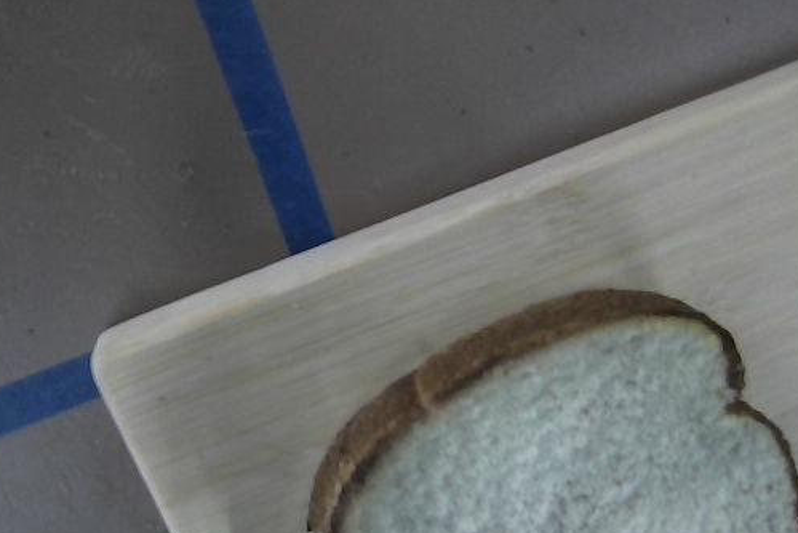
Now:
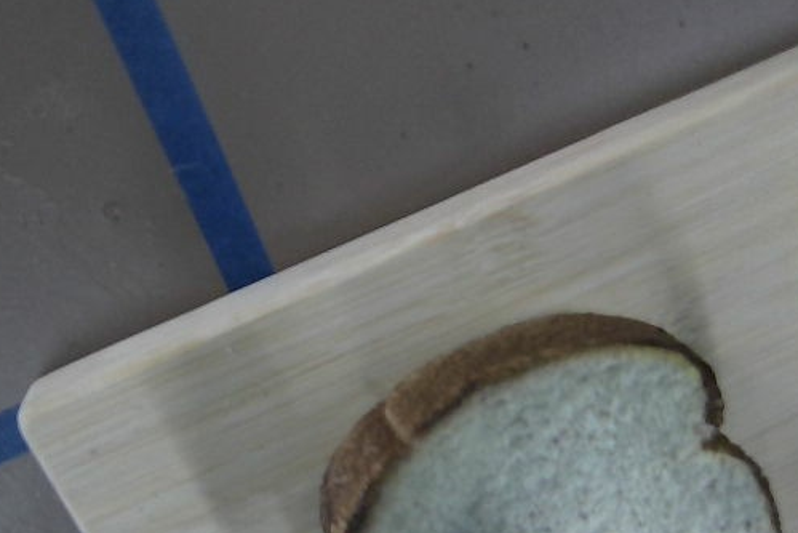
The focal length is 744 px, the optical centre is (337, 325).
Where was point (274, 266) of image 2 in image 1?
[335, 232]
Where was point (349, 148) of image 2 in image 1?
[413, 121]
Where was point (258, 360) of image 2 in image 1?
[321, 318]
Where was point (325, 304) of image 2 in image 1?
[387, 267]
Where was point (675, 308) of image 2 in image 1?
[713, 288]
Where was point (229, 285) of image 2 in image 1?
[292, 248]
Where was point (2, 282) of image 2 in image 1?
[78, 234]
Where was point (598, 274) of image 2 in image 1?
[644, 251]
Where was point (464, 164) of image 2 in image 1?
[519, 142]
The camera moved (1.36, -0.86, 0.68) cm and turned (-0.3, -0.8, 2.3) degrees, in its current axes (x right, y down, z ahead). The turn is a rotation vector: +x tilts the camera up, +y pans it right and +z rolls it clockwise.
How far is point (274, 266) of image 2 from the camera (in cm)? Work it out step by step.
Match in image 1: (335, 232)
Lens distortion: small
Corrected for the turn = (335, 232) rotated by (0.3, 0.8, -2.3) degrees = (342, 228)
Parallax in x = 342 - 274 = 68 px
Pixels from centre = 342 - 337 = 5 px
Depth = (focal length * move right - pixels from centre * move ahead) / parallax = (744 * 1.36 - 5 * 0.68) / 68 = (1011.84 - 3.4) / 68 = 1008.44 / 68 = 14.8 cm
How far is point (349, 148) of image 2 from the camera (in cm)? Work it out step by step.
Match in image 1: (413, 121)
Lens distortion: small
Corrected for the turn = (413, 121) rotated by (0.3, 0.8, -2.3) degrees = (415, 113)
Parallax in x = 415 - 349 = 66 px
Pixels from centre = 415 - 337 = 78 px
Depth = (focal length * move right - pixels from centre * move ahead) / parallax = (744 * 1.36 - 78 * 0.68) / 66 = (1011.84 - 53.04) / 66 = 958.8 / 66 = 14.5 cm
